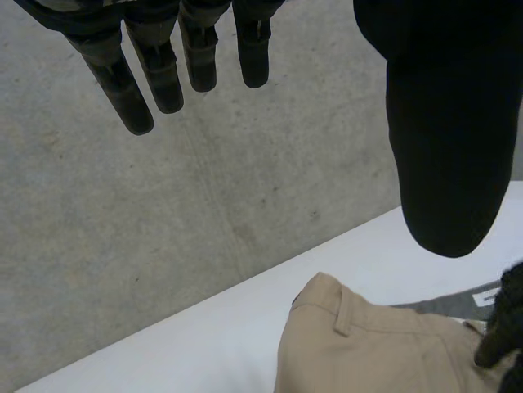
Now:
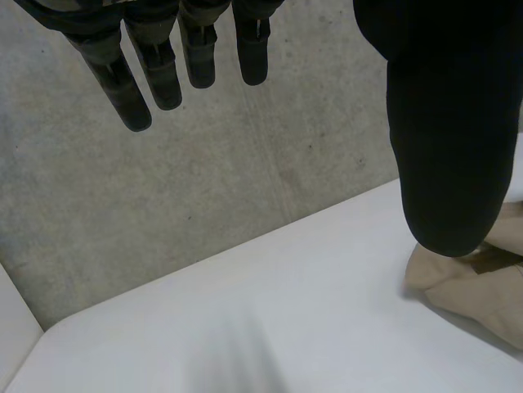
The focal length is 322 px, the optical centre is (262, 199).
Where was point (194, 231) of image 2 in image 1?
[142, 294]
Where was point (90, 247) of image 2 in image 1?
[21, 319]
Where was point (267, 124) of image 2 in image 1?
[218, 180]
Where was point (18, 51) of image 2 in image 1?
out of view
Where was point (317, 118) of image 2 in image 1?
[269, 173]
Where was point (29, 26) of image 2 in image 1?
out of view
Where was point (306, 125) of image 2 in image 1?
[257, 180]
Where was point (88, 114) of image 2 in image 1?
[26, 174]
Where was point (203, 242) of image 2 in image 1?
[152, 306]
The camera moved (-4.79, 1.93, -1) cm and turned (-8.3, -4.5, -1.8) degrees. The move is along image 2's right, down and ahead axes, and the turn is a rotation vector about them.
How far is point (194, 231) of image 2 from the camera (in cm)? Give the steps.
Same point in image 1: (142, 294)
Lens distortion: small
With the camera's turn undone = (142, 294) rotated by (8.3, 4.5, 1.8) degrees = (171, 240)
Shift in x = 171 - 194 = -23 px
Pixels from centre = 171 - 262 = -91 px
Depth = (focal length * move right - pixels from centre * move ahead) / shift = (322 * (-4.79) - (-91) * (-1)) / (-23) = (-1542.38 - 91) / (-23) = -1633.38 / (-23) = 71.0 cm
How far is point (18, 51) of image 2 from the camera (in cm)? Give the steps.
Same point in image 1: out of view, so can't triangulate
Depth: about 55.4 cm
